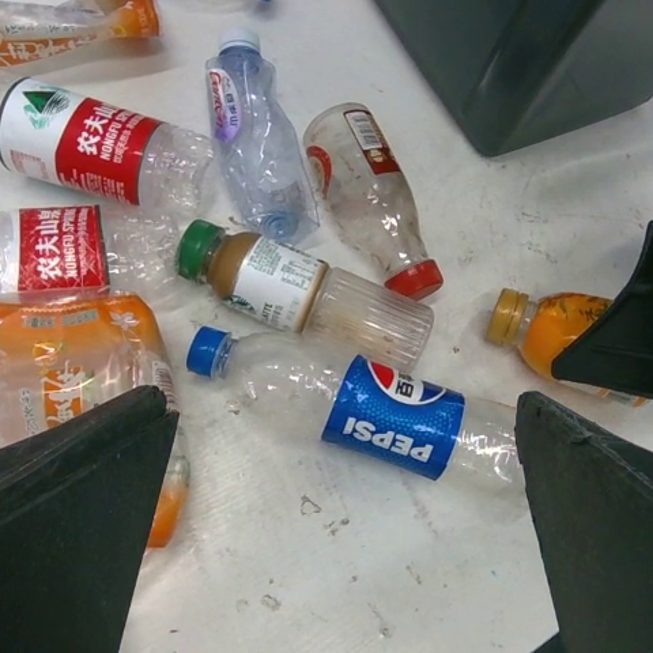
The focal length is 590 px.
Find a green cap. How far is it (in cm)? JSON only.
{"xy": [204, 234], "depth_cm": 37.6}
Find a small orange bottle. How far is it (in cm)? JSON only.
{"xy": [538, 327], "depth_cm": 40.7}
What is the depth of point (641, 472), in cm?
9.0
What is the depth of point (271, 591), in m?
0.35
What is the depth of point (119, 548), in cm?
11.8
